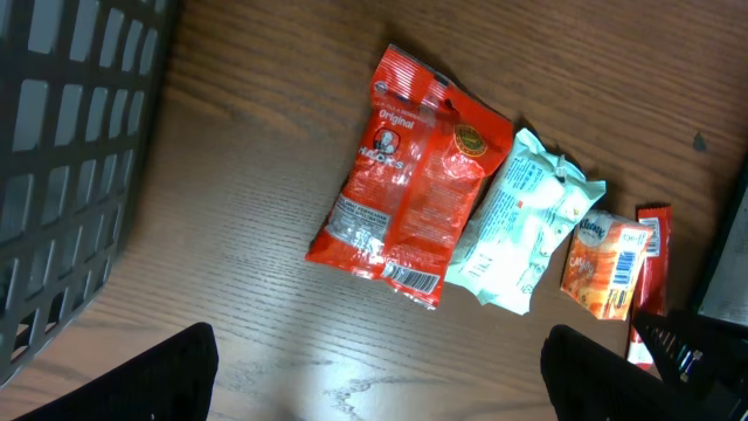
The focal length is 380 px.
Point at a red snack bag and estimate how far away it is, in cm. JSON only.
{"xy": [437, 139], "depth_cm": 25.8}
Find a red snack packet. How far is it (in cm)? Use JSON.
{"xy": [656, 216], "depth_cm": 31.8}
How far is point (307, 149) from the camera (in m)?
0.29
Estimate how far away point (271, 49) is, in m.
0.27
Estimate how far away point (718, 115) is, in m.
0.31
